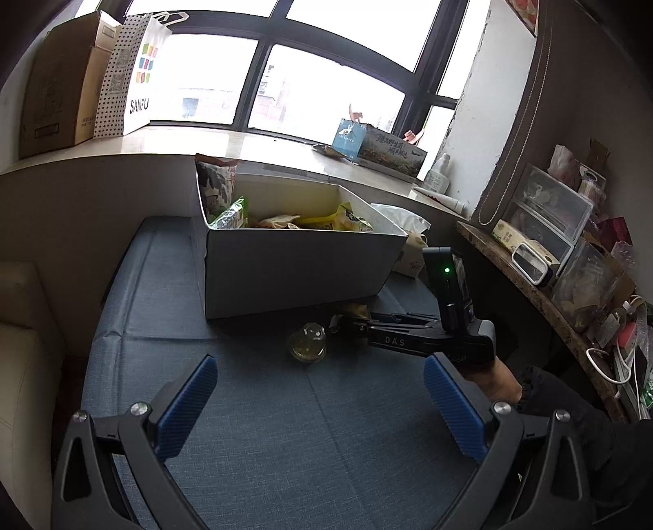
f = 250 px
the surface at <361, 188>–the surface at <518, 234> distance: 566 mm.
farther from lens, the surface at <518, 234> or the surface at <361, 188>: The surface at <518, 234>.
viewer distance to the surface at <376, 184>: 605 mm.
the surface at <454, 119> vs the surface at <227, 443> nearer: The surface at <227, 443>.
